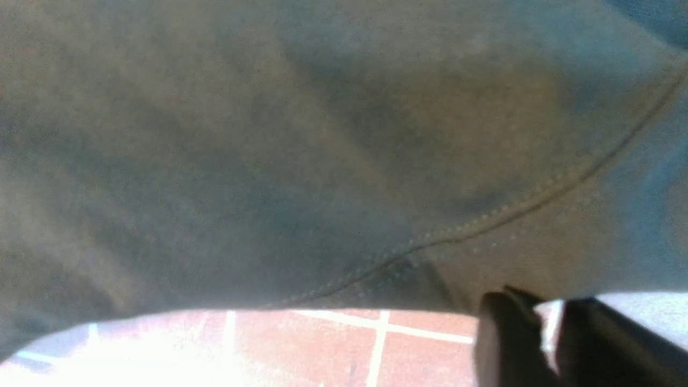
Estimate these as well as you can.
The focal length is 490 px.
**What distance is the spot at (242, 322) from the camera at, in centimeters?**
16 centimeters.

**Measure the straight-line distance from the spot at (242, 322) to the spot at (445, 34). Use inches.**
4 inches.

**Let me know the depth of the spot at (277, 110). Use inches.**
5 inches.

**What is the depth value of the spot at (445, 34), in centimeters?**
12 centimeters.

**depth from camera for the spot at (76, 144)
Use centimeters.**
15 centimeters.

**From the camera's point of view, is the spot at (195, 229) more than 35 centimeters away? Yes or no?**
No.

